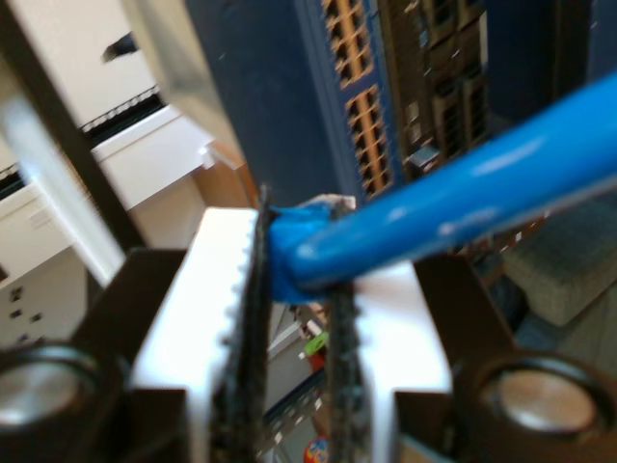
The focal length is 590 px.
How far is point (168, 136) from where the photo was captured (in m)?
3.014

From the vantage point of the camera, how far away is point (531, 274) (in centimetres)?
111.7

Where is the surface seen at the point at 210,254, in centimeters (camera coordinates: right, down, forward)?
(-1.6, 0.4, 9.2)

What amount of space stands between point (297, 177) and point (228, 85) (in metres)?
0.107

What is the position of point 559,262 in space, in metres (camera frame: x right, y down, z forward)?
(0.457, 0.063, 1.108)

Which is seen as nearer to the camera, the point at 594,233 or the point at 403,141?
the point at 403,141

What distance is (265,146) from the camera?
1.782 feet

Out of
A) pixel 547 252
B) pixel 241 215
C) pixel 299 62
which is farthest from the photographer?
pixel 547 252

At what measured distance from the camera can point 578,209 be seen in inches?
45.75

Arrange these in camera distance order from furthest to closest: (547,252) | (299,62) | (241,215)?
(547,252) > (299,62) > (241,215)

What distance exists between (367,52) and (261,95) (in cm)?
12.7

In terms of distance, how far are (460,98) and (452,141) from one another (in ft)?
0.116

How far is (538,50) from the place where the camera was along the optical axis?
534 mm

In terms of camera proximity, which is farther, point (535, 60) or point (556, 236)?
point (556, 236)

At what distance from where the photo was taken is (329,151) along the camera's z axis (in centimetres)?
43.9

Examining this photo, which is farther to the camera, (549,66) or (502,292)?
(502,292)

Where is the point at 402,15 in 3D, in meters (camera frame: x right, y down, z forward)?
(0.056, -0.139, 0.384)

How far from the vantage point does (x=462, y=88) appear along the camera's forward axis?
44.2 centimetres

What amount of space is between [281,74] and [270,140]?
0.099 m

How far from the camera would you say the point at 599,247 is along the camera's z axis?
1.119 metres

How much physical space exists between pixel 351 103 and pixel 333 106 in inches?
0.51

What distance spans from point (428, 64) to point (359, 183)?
0.098 metres

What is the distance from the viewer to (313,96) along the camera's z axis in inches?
16.22
